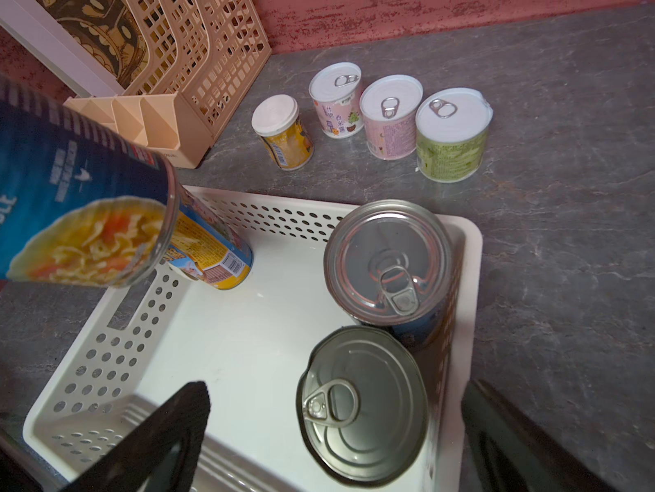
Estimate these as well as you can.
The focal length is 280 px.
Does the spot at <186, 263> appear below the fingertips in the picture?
No.

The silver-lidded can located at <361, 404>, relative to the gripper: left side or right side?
From what I can see, right.

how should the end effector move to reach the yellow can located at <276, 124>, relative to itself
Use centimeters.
It's 7.2cm left, 5.5cm up and 31.7cm forward.

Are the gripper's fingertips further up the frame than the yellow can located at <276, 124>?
No.

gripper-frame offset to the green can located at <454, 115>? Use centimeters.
13.0cm right, 6.8cm up and 25.7cm forward from the fingertips.

